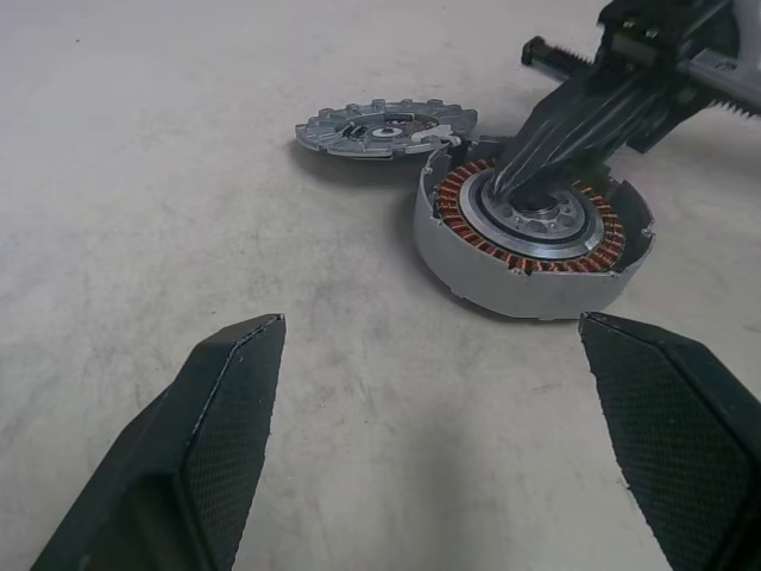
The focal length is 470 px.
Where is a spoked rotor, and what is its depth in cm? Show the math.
Location: (368, 125)
Edges: (295, 129), (473, 129)
Apparent size = 473 - 295 = 178 px
Actual size ≈ 7.7 cm
Depth = focal length · actual size / apparent size = 470 · 7.7 / 178 = 20.3 cm
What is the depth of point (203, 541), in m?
0.063
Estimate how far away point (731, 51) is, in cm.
16.3
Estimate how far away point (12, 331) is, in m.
0.142
